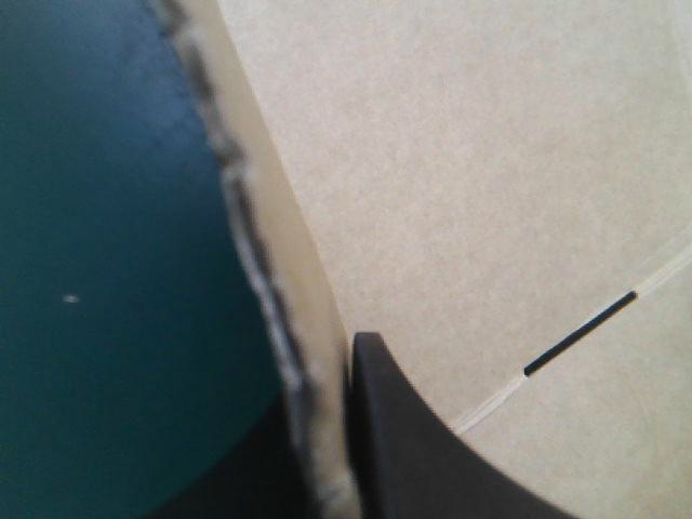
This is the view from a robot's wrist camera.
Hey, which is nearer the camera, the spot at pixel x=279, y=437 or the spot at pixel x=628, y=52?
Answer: The spot at pixel x=279, y=437.
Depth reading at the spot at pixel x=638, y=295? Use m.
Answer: ~0.227 metres.
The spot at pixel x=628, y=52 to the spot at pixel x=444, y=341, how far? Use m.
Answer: ~0.138 metres.
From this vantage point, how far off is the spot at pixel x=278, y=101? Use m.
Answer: ~0.201 metres.
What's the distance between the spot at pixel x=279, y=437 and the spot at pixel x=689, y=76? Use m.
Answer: ~0.230 metres.
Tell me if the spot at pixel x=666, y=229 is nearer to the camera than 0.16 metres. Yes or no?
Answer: No.
